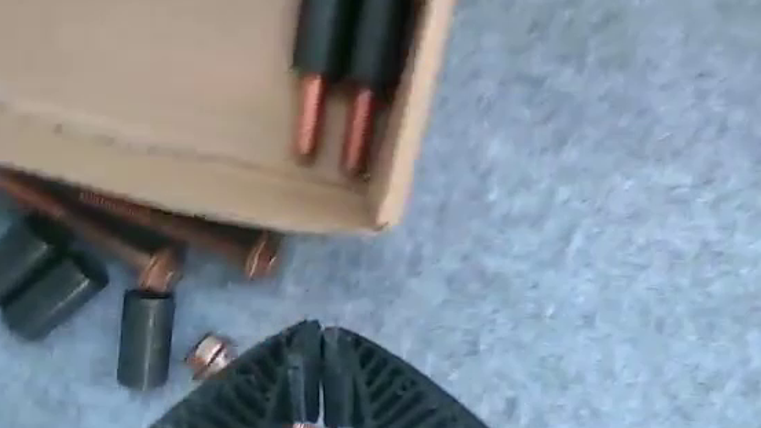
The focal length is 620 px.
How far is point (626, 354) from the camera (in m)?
0.236
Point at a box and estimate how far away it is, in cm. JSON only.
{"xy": [124, 22], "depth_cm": 22.3}
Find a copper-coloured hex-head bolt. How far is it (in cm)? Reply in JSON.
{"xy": [158, 267], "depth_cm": 22.5}
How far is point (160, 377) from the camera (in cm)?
23.2
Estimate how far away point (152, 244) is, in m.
0.229
